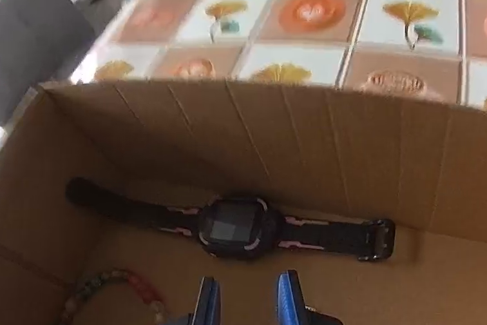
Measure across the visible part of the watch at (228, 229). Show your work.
Physical size ≈ 3.9 cm
Opposite edges: (225, 256), (232, 197)
Size in the image = √((232 − 225)² + (256 − 197)²) = 59 px
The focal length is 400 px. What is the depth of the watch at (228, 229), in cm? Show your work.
Depth = focal length × physical size ÷ size in the image = 400 × 3.9 ÷ 59 = 26.4 cm
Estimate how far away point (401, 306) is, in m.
0.204
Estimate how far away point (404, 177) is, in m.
0.179
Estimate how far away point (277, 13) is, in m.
0.369
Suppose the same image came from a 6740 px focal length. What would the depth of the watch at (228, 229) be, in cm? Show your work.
Depth = focal length × physical size ÷ size in the image = 6740 × 3.9 ÷ 59 = 445.5 cm
